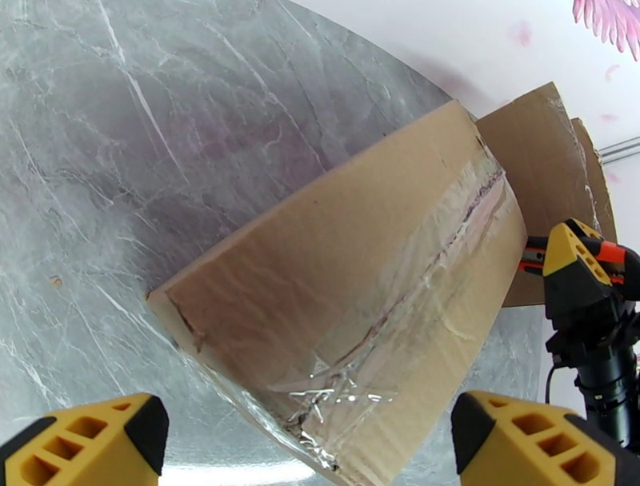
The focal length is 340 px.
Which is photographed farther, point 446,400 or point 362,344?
point 446,400

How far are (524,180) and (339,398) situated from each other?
324mm

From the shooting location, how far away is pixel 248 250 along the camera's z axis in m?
0.12

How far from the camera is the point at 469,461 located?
76 mm

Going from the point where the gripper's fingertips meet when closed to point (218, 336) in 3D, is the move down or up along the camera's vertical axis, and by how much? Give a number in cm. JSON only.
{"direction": "up", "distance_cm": 1.9}

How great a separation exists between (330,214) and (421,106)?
16.72 inches

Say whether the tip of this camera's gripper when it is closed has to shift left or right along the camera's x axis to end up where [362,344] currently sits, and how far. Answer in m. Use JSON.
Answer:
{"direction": "right", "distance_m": 0.018}

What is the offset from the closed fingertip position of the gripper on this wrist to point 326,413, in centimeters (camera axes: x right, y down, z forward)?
(0.3, 1.6, 3.1)

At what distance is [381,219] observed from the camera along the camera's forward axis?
0.502ft

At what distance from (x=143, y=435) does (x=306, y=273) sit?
8.3 centimetres

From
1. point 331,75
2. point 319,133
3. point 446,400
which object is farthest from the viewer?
point 331,75

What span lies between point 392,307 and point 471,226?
8.5 cm

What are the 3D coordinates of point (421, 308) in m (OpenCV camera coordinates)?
(0.053, 0.028, 0.156)

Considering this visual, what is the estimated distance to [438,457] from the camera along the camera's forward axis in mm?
376

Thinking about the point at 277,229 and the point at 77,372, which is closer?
the point at 277,229

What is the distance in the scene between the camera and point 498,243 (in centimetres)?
20.5

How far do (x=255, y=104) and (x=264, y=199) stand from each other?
0.10 metres

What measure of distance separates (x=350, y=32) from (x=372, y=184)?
39.5 centimetres

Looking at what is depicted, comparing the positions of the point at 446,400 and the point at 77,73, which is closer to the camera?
the point at 446,400

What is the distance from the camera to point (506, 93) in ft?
1.64

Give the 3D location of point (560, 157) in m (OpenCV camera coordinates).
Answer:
(0.259, -0.096, 0.264)

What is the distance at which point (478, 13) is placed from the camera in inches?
13.44

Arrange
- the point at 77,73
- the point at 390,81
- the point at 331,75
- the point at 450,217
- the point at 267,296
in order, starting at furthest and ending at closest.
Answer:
1. the point at 390,81
2. the point at 331,75
3. the point at 77,73
4. the point at 450,217
5. the point at 267,296

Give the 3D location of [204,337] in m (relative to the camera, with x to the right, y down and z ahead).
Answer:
(-0.036, 0.029, 0.106)

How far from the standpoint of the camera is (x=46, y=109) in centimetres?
19.8

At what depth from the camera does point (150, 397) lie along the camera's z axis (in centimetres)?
8.3

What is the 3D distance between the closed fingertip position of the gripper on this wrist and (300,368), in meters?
0.03
